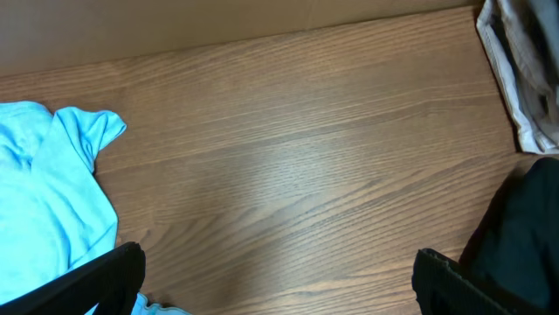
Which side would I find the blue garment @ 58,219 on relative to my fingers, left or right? left
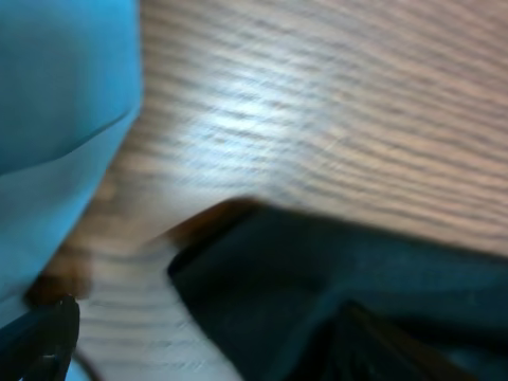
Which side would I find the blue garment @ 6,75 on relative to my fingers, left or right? left
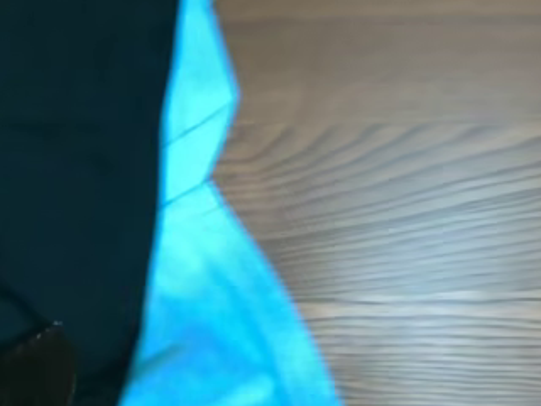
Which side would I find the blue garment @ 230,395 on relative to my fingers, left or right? left
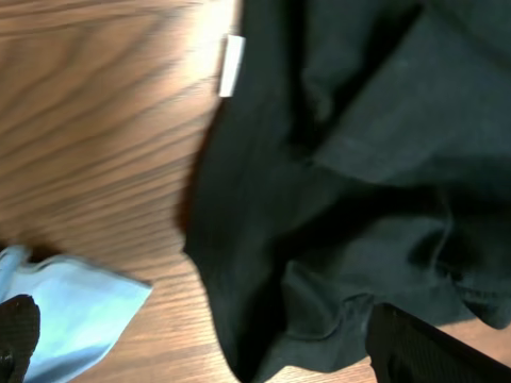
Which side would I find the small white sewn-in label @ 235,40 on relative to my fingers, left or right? right
